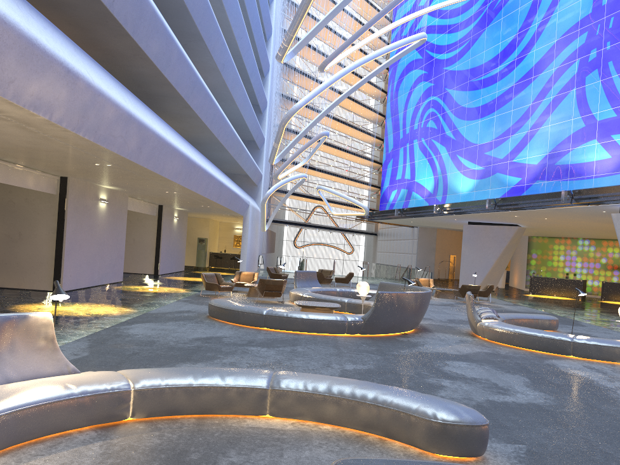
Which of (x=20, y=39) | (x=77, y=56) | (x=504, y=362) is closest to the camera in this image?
(x=20, y=39)

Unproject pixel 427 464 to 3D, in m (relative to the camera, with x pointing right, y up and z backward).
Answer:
(0.79, -1.57, -3.75)

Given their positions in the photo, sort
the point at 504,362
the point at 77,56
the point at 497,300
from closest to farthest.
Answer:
the point at 77,56 → the point at 504,362 → the point at 497,300

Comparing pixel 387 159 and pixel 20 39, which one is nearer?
pixel 20 39

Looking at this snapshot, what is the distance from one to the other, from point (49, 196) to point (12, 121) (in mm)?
8578

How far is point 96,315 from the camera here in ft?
40.9

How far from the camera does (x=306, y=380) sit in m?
5.84

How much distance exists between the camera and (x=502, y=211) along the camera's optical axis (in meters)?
27.7

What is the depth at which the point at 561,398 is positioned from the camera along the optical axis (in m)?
7.54

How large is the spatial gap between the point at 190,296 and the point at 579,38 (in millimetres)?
19395

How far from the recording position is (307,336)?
37.3 ft

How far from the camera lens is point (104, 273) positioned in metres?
20.1

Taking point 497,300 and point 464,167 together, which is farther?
point 464,167

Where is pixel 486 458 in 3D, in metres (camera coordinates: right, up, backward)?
(1.60, -2.05, -5.04)

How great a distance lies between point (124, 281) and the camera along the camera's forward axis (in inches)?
889

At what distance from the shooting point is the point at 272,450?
487 centimetres

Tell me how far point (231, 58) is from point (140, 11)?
455 inches

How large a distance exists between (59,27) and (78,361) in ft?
31.2

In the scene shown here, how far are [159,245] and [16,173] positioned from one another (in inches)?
520

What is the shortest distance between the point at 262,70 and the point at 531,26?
18041mm

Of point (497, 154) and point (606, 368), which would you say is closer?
point (606, 368)

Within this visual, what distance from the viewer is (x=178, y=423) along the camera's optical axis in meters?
5.44

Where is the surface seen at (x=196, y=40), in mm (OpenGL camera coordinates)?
(-4188, 7091, -21056)
